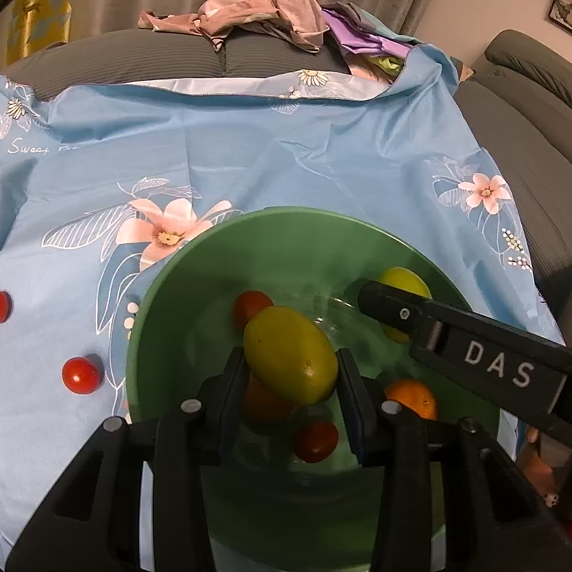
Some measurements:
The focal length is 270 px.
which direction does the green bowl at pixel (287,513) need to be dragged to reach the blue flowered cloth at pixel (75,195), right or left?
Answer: left
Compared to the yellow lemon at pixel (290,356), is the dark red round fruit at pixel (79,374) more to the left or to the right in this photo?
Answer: left
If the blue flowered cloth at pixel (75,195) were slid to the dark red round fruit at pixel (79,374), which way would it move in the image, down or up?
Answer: down
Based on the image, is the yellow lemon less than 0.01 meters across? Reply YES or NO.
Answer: NO
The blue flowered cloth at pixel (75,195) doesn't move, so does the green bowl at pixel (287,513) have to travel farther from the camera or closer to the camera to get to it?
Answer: farther
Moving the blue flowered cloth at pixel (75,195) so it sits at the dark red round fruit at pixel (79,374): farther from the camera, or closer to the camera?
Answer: closer
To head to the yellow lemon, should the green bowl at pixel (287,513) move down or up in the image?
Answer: up
